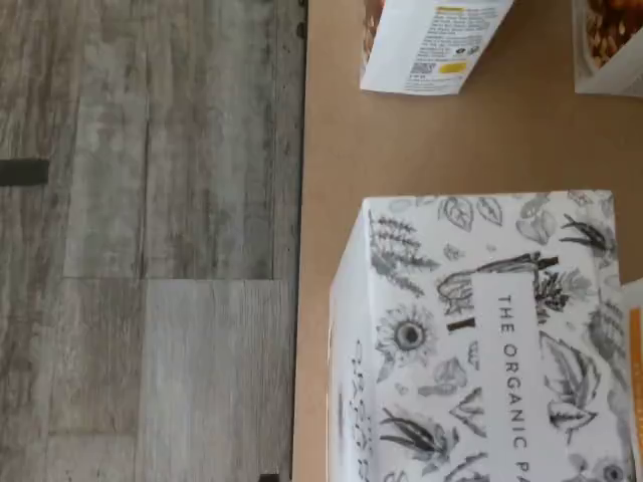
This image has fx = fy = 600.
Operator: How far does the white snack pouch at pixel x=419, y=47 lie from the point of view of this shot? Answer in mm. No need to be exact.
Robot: 301 millimetres
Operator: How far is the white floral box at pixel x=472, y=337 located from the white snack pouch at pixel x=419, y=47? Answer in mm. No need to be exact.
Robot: 199 millimetres
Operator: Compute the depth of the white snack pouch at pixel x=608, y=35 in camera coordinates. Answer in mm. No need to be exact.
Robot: 323 millimetres
